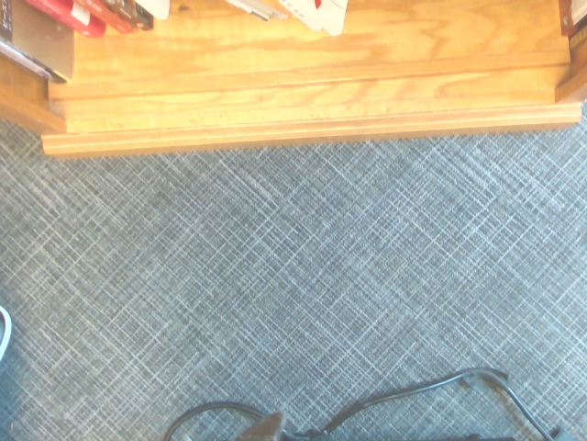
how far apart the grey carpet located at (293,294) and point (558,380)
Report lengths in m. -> Around 0.206 metres
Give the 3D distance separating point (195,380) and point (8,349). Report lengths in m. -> Around 0.142 metres
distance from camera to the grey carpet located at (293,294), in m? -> Around 0.422 metres
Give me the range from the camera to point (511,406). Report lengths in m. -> Around 0.416 metres
